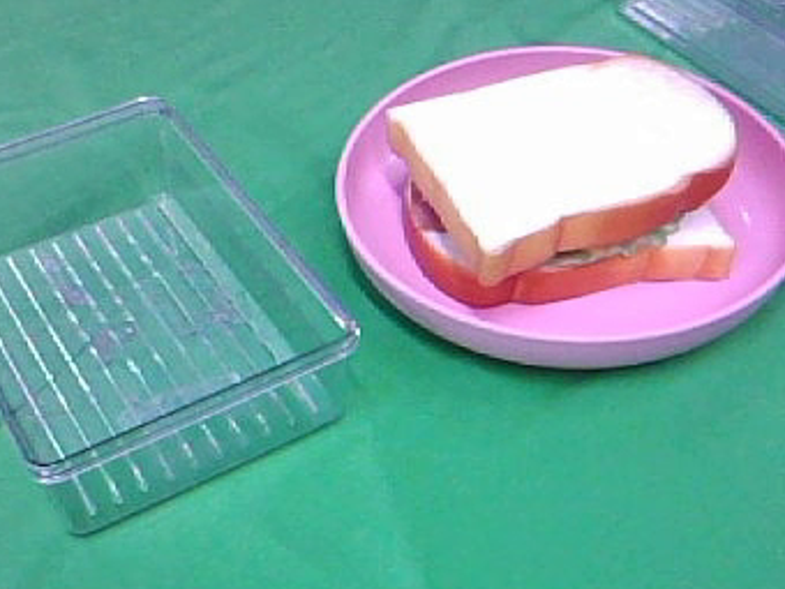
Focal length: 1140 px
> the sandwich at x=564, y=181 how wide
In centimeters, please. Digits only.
14.3
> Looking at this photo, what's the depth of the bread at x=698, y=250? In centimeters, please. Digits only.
50.0
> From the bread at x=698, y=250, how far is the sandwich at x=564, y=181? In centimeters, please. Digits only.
7.0
